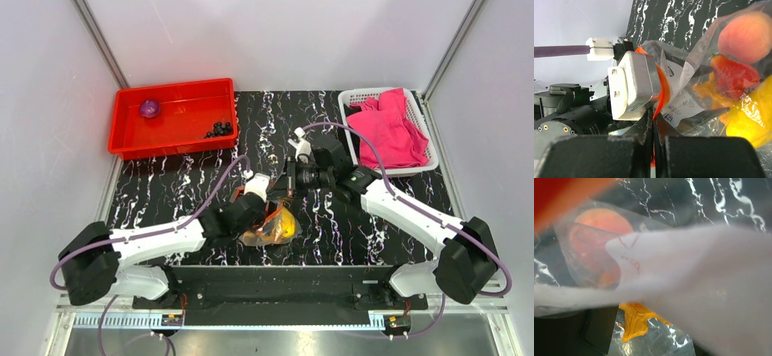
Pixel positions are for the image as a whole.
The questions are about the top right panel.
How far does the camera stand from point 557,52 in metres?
0.102

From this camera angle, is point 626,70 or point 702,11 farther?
point 702,11

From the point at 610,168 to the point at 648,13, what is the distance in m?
0.527

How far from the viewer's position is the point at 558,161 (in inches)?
1.19

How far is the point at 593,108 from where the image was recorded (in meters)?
0.204

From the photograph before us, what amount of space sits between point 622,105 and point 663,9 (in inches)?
15.75

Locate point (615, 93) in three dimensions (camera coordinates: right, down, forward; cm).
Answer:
(-3.1, 0.2, 11.6)

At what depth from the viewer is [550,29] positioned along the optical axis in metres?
0.533

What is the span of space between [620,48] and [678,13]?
0.316 meters

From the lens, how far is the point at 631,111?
0.387 feet

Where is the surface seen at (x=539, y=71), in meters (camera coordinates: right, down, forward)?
(-0.488, -0.083, 0.609)

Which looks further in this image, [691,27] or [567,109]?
[691,27]

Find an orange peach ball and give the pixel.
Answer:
(746, 35)

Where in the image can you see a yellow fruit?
[749, 122]

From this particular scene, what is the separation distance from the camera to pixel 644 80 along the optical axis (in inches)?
4.24

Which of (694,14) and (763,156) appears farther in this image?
(694,14)

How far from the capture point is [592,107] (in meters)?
0.206

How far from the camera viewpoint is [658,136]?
0.256 feet

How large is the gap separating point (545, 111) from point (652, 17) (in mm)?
409
